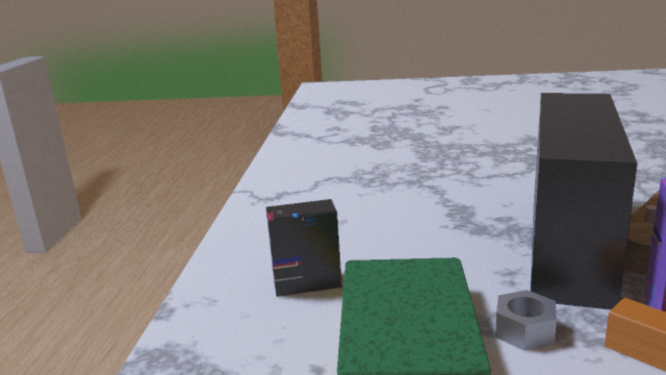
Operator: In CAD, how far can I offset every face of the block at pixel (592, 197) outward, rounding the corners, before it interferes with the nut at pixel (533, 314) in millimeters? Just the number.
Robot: 15
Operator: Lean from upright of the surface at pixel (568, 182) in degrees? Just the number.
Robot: 0
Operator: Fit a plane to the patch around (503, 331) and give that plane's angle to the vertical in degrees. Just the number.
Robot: 0
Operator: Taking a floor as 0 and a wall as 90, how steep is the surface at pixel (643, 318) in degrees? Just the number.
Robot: 2
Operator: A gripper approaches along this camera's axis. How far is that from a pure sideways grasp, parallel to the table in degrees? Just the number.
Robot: 22
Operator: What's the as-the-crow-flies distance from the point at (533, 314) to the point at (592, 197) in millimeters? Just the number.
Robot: 76
